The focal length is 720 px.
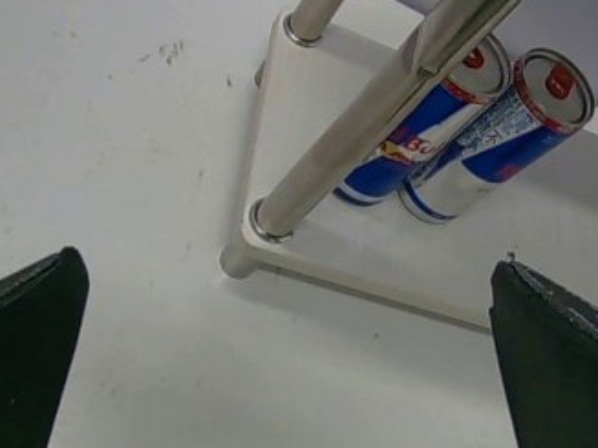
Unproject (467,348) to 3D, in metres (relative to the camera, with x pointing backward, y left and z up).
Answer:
(-0.536, -0.126, -0.092)

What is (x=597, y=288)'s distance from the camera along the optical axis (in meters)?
0.53

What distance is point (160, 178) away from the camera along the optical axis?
489 millimetres

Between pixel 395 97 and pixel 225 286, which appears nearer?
pixel 395 97

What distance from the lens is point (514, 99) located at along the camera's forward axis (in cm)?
38.6

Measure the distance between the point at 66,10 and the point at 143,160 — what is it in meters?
0.13

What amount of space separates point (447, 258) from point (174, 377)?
19.2 centimetres

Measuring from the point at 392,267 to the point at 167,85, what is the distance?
213 millimetres

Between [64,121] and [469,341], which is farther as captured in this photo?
[469,341]

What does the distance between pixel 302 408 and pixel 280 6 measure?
333mm

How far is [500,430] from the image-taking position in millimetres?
517

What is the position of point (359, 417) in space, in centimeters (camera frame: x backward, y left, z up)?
(-47.7, -4.0, -12.7)

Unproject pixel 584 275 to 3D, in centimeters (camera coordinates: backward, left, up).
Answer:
(-52.6, -21.1, -3.8)

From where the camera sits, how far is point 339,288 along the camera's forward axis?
0.51m

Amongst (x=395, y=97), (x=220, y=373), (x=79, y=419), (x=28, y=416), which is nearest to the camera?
(x=28, y=416)

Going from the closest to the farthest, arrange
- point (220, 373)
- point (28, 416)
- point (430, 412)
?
point (28, 416) → point (220, 373) → point (430, 412)

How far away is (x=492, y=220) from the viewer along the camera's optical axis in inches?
20.12

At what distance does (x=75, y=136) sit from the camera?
47.6cm

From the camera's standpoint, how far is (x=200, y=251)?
479 mm

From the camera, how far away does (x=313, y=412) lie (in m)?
0.47

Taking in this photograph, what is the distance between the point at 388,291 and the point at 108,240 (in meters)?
0.18

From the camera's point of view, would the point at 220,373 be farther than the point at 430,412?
No

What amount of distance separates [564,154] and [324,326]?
24.9 cm
